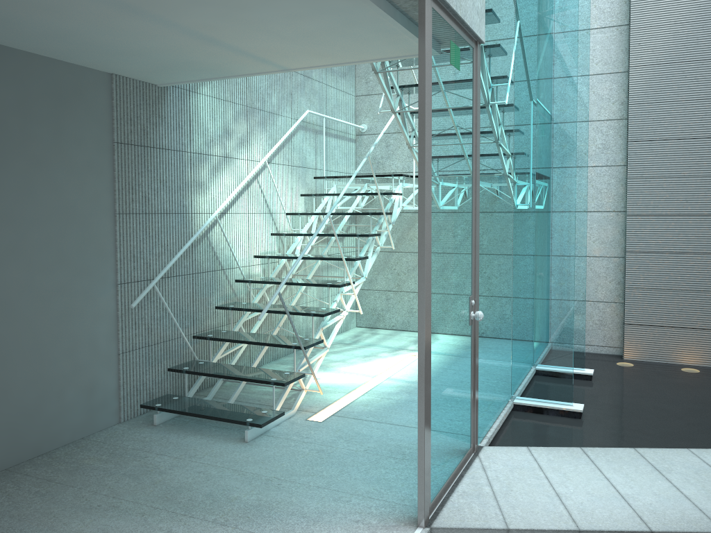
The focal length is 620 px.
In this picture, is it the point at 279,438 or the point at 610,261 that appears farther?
the point at 610,261

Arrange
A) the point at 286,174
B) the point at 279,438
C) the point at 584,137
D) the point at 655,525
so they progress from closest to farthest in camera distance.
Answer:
1. the point at 655,525
2. the point at 279,438
3. the point at 584,137
4. the point at 286,174

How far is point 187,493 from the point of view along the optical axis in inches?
105

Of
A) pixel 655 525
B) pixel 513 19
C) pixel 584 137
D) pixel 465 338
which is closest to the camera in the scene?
pixel 655 525

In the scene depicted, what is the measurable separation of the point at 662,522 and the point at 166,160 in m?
3.23

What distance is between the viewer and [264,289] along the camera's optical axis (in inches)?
178

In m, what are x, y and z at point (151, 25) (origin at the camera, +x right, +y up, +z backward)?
(-0.86, 0.92, -2.58)

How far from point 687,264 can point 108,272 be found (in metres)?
4.41

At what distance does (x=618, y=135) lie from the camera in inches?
212

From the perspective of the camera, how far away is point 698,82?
4.95 m

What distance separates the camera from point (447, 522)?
94.6 inches

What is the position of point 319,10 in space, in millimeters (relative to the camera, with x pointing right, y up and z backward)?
(-142, 916, -2397)

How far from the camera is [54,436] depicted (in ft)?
10.4

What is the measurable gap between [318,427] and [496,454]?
100 cm

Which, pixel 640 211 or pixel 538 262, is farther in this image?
pixel 640 211

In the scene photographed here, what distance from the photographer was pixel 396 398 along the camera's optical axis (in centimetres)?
401

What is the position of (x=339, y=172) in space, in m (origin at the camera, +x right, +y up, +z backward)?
(-0.16, 0.72, -6.10)

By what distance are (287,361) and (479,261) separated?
239cm

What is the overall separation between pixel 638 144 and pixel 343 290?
9.36 ft

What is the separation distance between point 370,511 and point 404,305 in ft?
12.6

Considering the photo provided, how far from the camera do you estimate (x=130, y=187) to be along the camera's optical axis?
11.8 feet

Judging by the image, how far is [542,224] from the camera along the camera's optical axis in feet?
12.7

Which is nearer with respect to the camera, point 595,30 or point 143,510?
point 143,510
